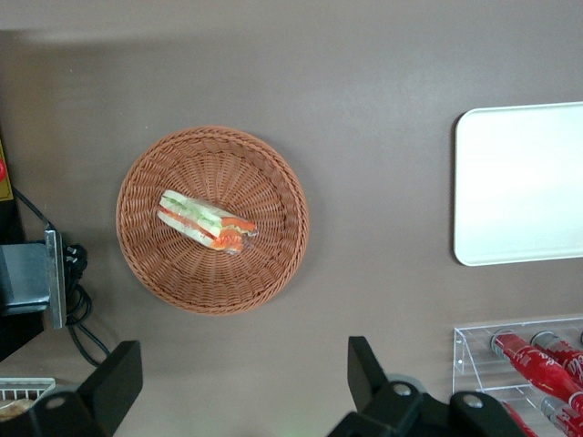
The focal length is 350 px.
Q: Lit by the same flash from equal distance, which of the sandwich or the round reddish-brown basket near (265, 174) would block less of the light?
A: the sandwich
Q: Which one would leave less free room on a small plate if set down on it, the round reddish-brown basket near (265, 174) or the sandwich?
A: the round reddish-brown basket
